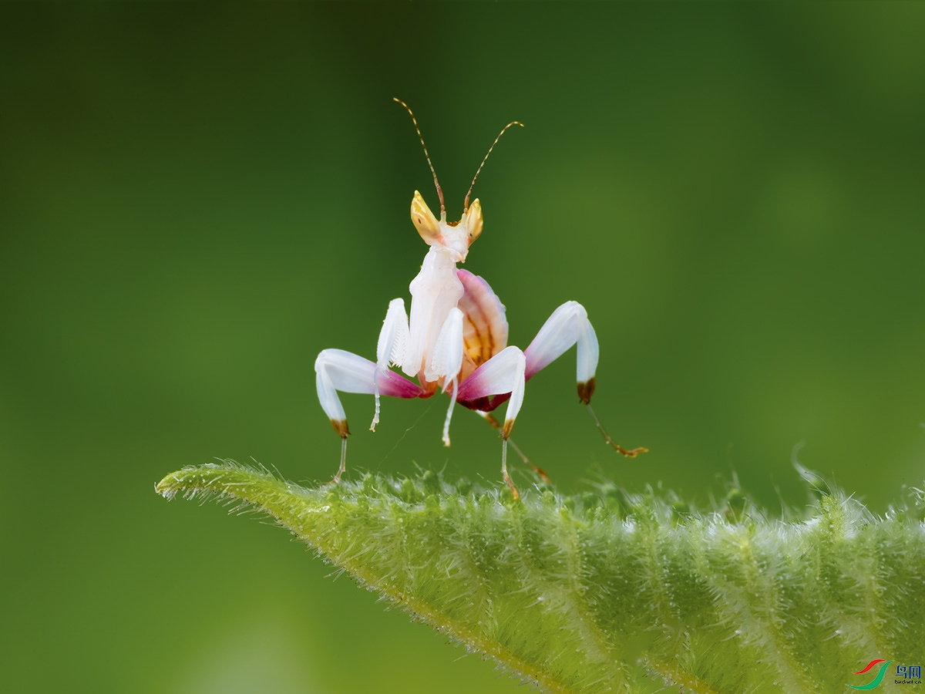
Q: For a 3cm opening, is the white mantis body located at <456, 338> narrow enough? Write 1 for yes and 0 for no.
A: 1
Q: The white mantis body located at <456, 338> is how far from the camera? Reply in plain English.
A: Approximately 6.6cm.
